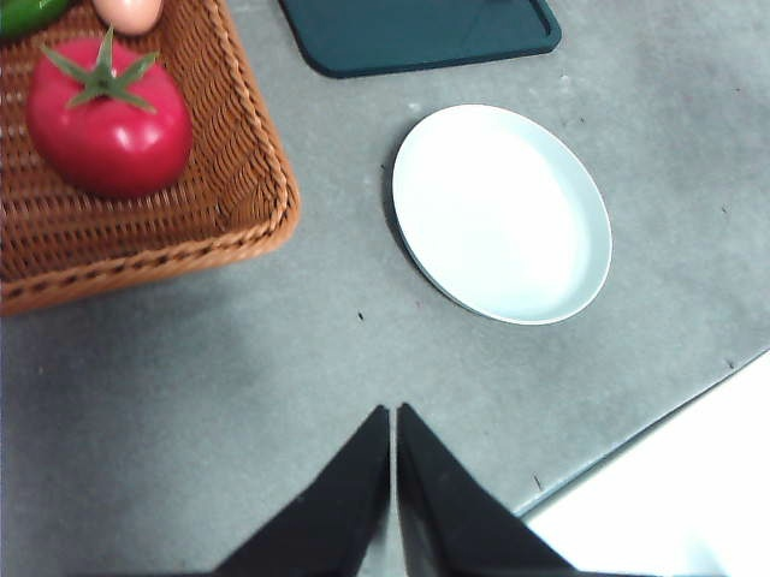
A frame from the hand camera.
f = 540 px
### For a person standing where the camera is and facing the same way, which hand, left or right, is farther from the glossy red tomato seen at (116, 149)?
Right.

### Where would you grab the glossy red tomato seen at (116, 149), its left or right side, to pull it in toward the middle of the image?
Right.

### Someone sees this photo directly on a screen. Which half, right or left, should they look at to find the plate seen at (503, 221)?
Right.

